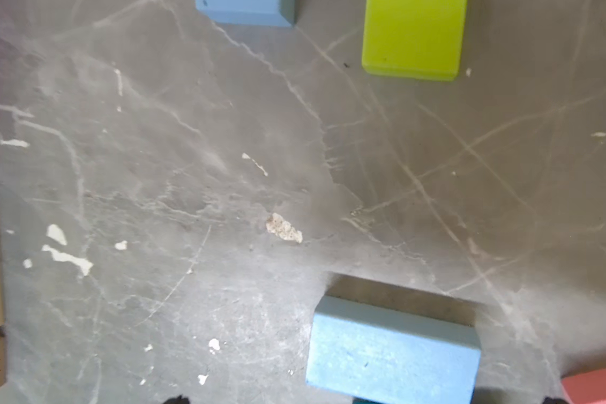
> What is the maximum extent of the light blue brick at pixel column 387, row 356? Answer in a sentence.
Taking its longest dimension, the light blue brick at pixel column 387, row 356 measures about 6.0 cm.
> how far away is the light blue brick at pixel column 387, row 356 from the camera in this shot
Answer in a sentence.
In this image, the depth of the light blue brick at pixel column 387, row 356 is roughly 13.1 cm.
